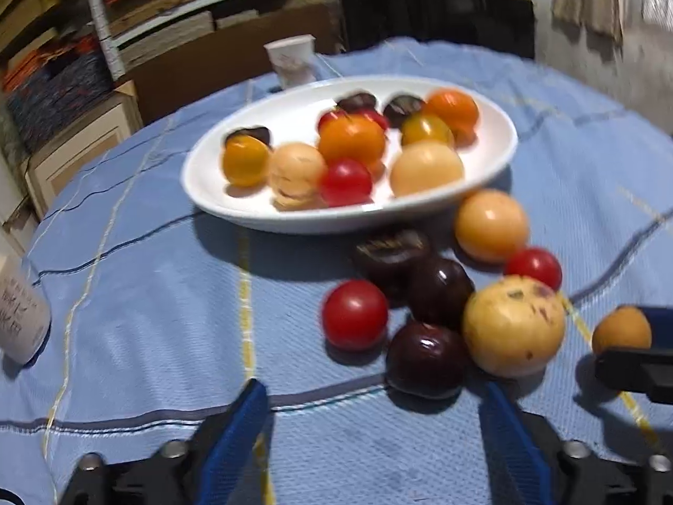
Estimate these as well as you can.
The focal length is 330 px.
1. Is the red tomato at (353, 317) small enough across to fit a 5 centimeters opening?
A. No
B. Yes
B
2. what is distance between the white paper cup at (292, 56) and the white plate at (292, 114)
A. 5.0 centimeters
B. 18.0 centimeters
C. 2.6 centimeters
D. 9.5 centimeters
B
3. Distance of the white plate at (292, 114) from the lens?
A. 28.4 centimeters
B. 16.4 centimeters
A
